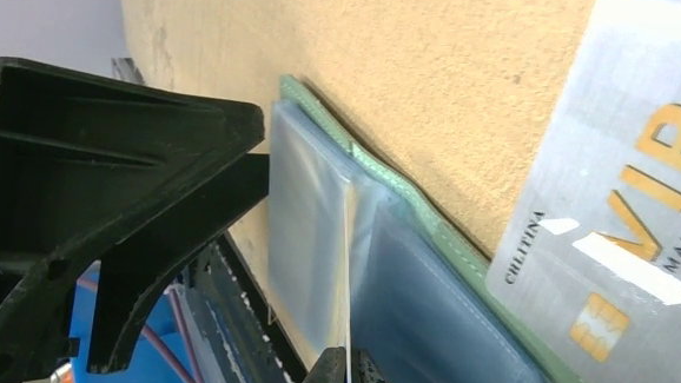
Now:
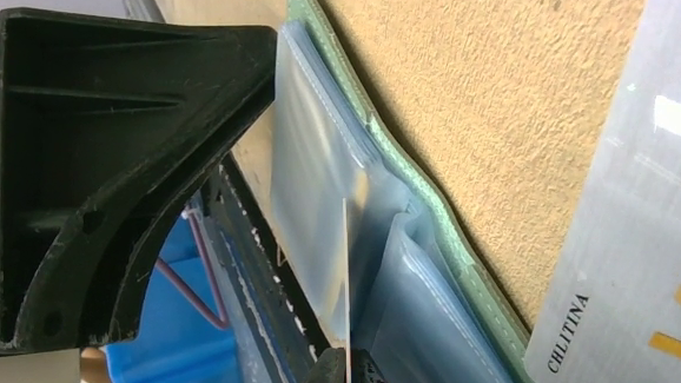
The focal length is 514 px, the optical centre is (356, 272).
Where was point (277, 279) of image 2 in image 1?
[266, 338]
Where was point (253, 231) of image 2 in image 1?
[243, 295]
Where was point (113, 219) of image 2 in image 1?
moved
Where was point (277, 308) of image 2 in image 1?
[264, 367]
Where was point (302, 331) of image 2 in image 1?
out of view
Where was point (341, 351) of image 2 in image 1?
on the gripper
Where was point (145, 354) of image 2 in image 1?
out of view
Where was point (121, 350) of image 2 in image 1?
out of view
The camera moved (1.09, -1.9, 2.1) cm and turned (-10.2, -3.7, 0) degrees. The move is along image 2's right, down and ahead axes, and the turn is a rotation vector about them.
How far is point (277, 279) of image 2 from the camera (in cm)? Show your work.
In image 1: (266, 338)
Lens distortion: small
Without the rotation = (266, 338) rotated by (10.2, 3.7, 0) degrees = (300, 246)
Parallax in y = 246 − 279 = -33 px
Pixels from centre = 246 − 272 = -26 px
Depth = (focal length × move down − pixels from centre × move ahead) / parallax = (514 × (-1.9) − (-26) × 2.1) / (-33) = (-976.6 − (-54.6)) / (-33) = -922 / (-33) = 27.9 cm
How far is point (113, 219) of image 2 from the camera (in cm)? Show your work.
In image 1: it moved, so can't triangulate
Depth ≈ 15.9 cm
